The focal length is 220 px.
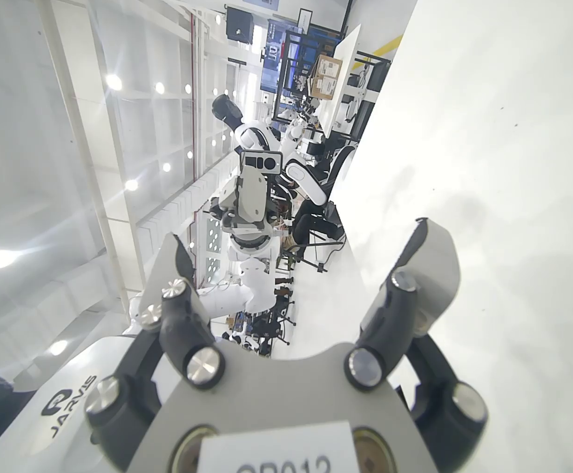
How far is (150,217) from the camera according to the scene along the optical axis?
4.778 metres

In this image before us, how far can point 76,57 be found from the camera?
2685mm

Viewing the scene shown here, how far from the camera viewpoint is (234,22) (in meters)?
3.946

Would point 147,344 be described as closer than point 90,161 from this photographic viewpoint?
Yes

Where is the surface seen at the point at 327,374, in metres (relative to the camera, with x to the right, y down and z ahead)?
(0.011, 0.036, 0.057)

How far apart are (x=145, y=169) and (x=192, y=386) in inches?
215.95

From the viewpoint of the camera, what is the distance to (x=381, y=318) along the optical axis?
0.065m

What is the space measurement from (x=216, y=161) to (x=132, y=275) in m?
3.752

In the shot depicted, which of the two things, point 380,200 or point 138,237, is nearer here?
point 380,200

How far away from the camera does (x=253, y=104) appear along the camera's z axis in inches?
202.70

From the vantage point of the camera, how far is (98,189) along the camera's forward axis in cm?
374.8

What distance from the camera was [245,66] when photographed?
4824 mm

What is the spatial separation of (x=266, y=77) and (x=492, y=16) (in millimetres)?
5120

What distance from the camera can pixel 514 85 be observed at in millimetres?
174

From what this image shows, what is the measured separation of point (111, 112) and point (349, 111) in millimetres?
3558

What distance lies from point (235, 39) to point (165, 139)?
262.4 centimetres

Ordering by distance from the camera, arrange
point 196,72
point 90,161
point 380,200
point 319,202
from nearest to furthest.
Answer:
1. point 380,200
2. point 319,202
3. point 90,161
4. point 196,72

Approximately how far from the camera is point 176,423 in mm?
50

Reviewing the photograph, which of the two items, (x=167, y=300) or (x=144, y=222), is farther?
(x=144, y=222)

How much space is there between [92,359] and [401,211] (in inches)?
23.24

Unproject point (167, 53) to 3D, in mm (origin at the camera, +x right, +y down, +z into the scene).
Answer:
(-2425, -3765, 4101)

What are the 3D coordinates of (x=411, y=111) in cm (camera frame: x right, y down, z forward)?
(20.5, -20.3, 32.5)

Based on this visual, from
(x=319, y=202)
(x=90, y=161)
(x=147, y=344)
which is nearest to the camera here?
(x=147, y=344)
